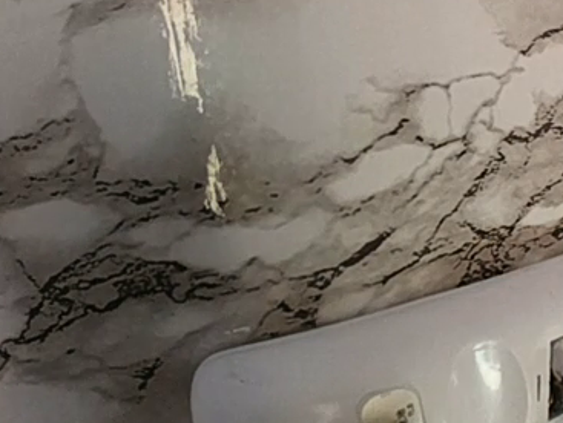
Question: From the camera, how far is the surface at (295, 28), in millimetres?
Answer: 99

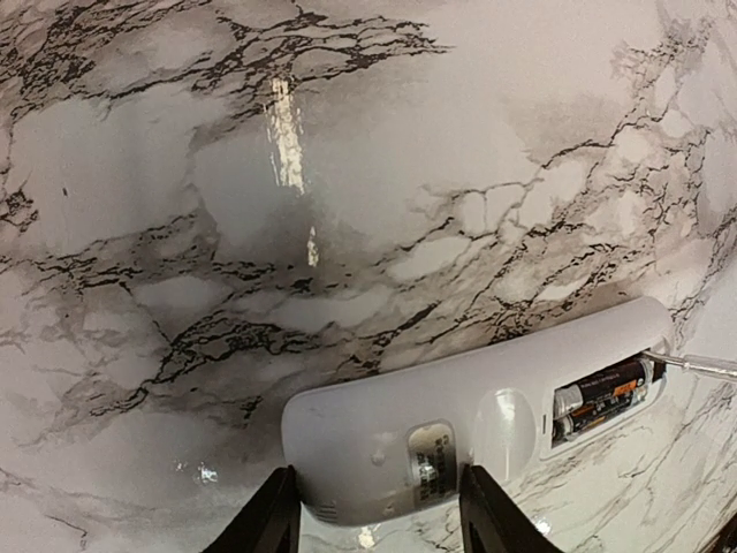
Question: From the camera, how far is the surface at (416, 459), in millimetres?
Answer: 88

